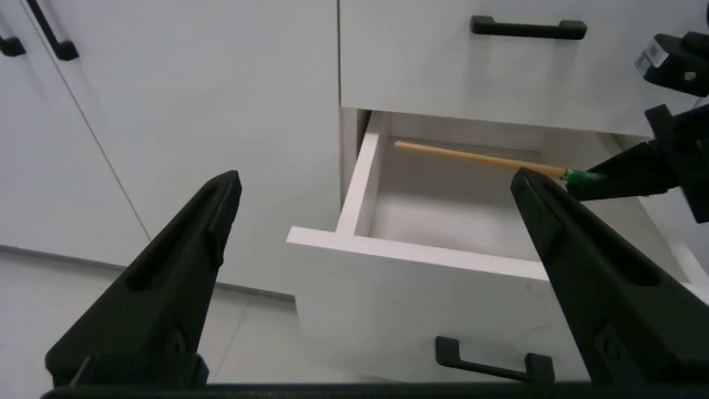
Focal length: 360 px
Query: Calculate the distance from the surface at [95, 267] to the surface at [399, 111].
Result: 85.2 cm
Query: Find the difference in distance from the camera, the surface at [95, 267] versus the surface at [18, 210].
Result: 17.6 cm
Query: What's the depth of the surface at [49, 233] in this frame?
Result: 73.5 cm
Query: Quick one: the surface at [459, 59] or the surface at [382, 229], which is farther out from the camera?
Result: the surface at [382, 229]
Query: distance from camera to the surface at [379, 265]?
Result: 28.1 cm
Query: Taking depth into account, what's the distance between the surface at [49, 233] and the surface at [18, 210]?
Result: 6.6 cm
Query: depth from camera for the surface at [399, 111]
Result: 43.0 cm
